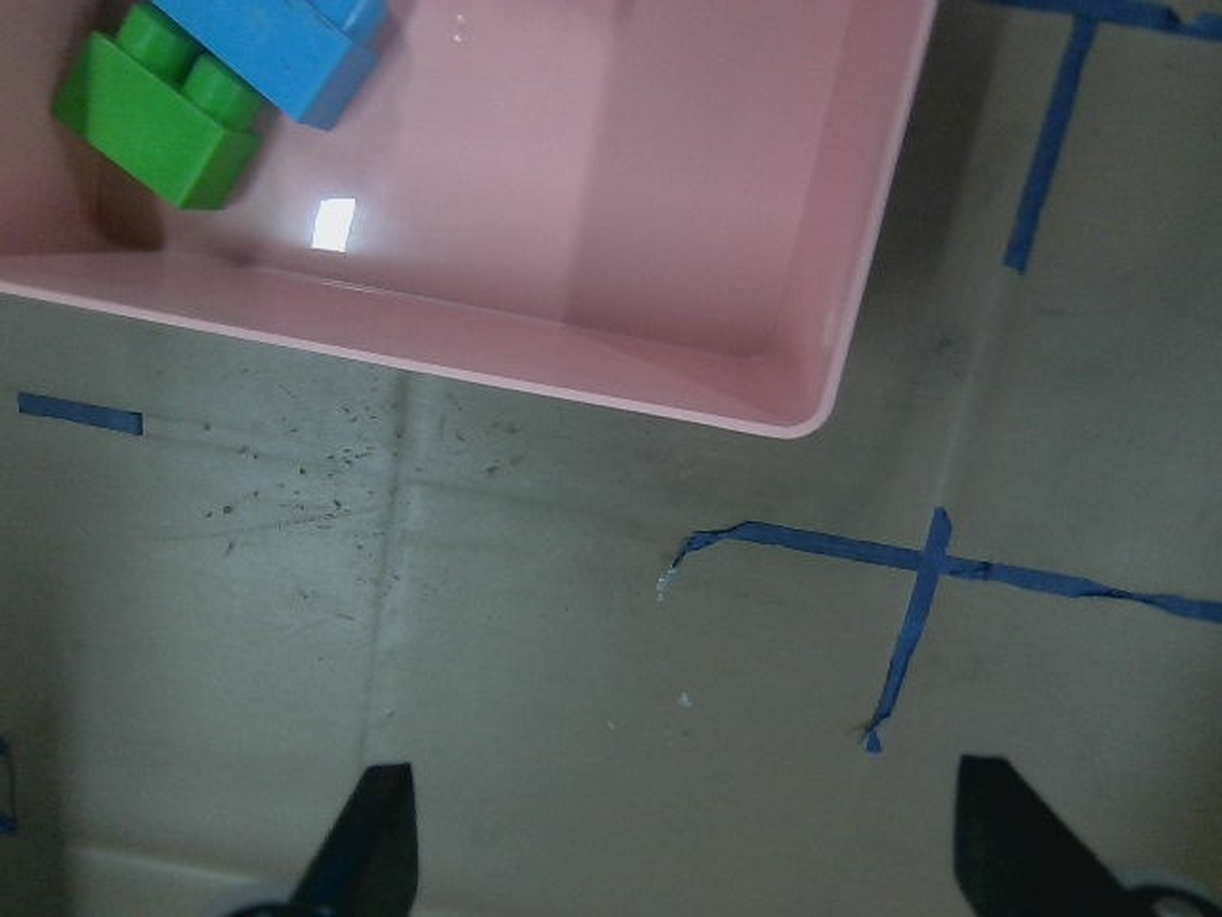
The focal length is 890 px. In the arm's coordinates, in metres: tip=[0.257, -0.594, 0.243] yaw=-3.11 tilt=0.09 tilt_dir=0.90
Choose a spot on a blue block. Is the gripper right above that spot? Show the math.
Blue block: at (302, 52)
Where the gripper would land: (674, 485)
Error right in the picture ≈ -0.137 m
Error up in the picture ≈ 0.179 m
Picture right, in the arm's axes = (cos(yaw), sin(yaw)) = (cos(-3.11), sin(-3.11)) = (-1.000, -0.032)
Picture up, in the arm's axes = (-sin(yaw), cos(yaw)) = (0.032, -1.000)
Move = error right × picture right + error up × picture up = -0.137 × (-1.000, -0.032) + 0.179 × (0.032, -1.000) = (0.143, -0.175) m
New position = tip + move = (0.257, -0.594) + (0.143, -0.175) = (0.400, -0.769) m
Length of the move = √(0.143² + (-0.175)²) = 0.226 m
Lined up (within 0.02 m)? 0.226 ≥ 0.02, so no
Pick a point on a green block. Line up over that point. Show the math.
Green block: at (155, 104)
Where the gripper would land: (674, 485)
Error right in the picture ≈ -0.198 m
Error up in the picture ≈ 0.164 m
Picture right, in the arm's axes = (cos(yaw), sin(yaw)) = (cos(-3.11), sin(-3.11)) = (-1.000, -0.032)
Picture up, in the arm's axes = (-sin(yaw), cos(yaw)) = (0.032, -1.000)
Move = error right × picture right + error up × picture up = -0.198 × (-1.000, -0.032) + 0.164 × (0.032, -1.000) = (0.203, -0.158) m
New position = tip + move = (0.257, -0.594) + (0.203, -0.158) = (0.460, -0.752) m
Length of the move = √(0.203² + (-0.158)²) = 0.257 m
Lined up before the move (within 0.02 m)? 0.257 ≥ 0.02, so no
